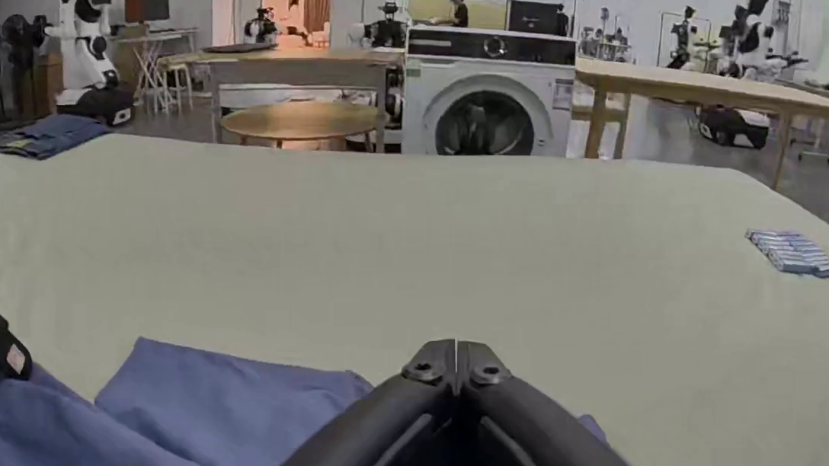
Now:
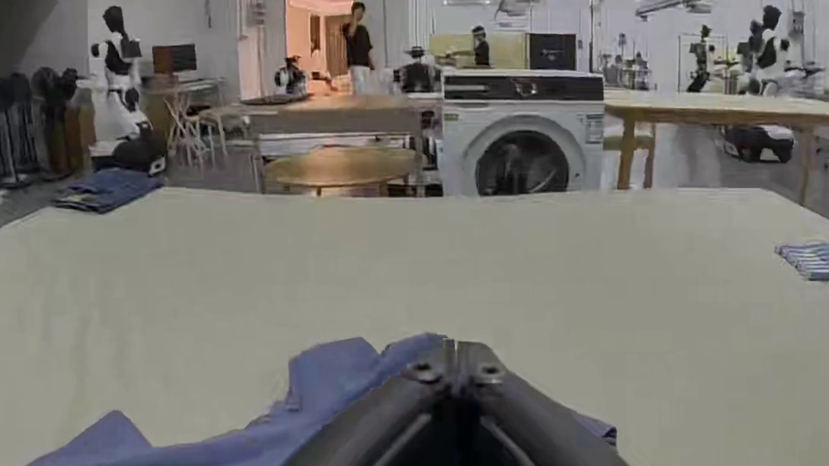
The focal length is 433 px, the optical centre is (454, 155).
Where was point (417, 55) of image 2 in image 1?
[389, 12]
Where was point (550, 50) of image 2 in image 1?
[530, 18]
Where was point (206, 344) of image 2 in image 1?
[111, 299]
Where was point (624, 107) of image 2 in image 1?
[596, 75]
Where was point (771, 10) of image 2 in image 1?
out of view
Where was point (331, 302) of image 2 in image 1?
[249, 259]
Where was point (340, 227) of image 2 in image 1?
[278, 179]
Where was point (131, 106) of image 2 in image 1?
[99, 54]
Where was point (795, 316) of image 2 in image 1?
[766, 311]
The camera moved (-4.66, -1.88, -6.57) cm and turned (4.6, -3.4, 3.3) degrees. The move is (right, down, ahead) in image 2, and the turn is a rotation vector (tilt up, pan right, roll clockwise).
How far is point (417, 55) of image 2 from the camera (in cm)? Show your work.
In image 1: (389, 12)
Lens distortion: small
With the camera's turn undone = (389, 12) rotated by (-4.6, 3.4, -3.3) degrees = (409, 54)
Disparity in x = 409 - 417 = -8 px, too small to triangulate
Depth by eye ≈ 293.1 cm
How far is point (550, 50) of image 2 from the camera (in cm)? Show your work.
In image 1: (530, 18)
Lens distortion: small
With the camera's turn undone = (530, 18) rotated by (-4.6, 3.4, -3.3) degrees = (548, 49)
Disparity in x = 548 - 550 = -2 px, too small to triangulate
Depth by eye ≈ 749.7 cm
